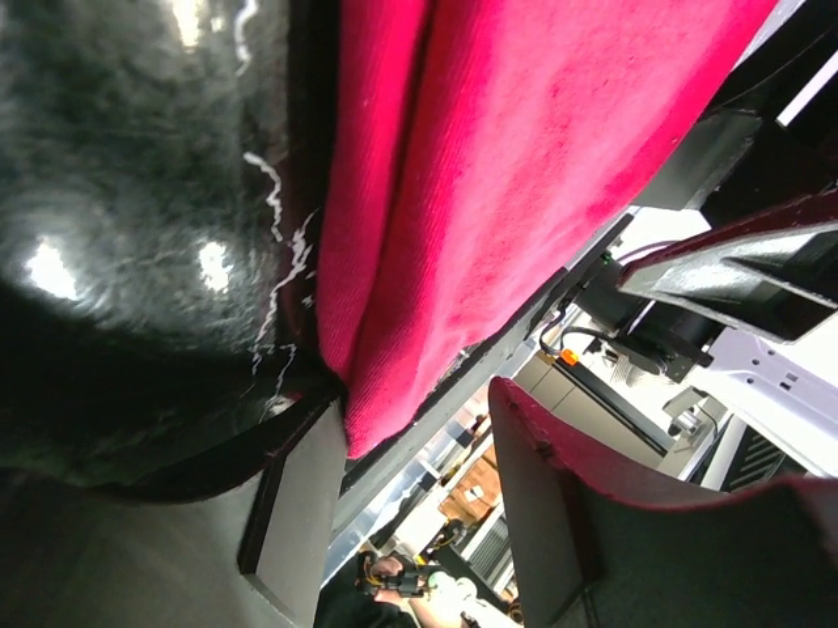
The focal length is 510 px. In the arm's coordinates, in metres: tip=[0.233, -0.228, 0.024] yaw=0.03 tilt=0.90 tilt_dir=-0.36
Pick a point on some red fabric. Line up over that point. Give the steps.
Red fabric: pixel (504, 123)
Going straight down, the gripper lands at: (414, 384)
Offset right in the image: about 0.029 m
Offset up in the image: about 0.077 m
Image right, in the arm's axes = (cos(yaw), sin(yaw)) = (cos(0.03), sin(0.03)) = (1.000, 0.030)
Image up, in the arm's axes = (-sin(yaw), cos(yaw)) = (-0.030, 1.000)
Move = offset right * image right + offset up * image up = 0.029 * (1.000, 0.030) + 0.077 * (-0.030, 1.000) = (0.027, 0.078) m
Goal = tip + move = (0.233, -0.228) + (0.027, 0.078) = (0.260, -0.150) m
Length of the move = sqrt(0.027^2 + 0.078^2) = 0.083 m
Lined up already (within 0.02 m)? 0.083 >= 0.02, so no
